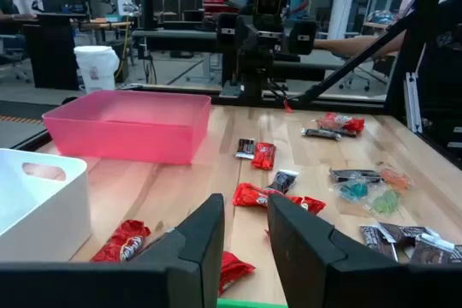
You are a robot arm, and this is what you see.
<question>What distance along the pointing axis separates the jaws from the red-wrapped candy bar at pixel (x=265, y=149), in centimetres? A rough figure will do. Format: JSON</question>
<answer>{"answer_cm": 36}</answer>
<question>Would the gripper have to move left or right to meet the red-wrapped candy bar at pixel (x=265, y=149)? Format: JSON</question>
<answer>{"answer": "right"}</answer>
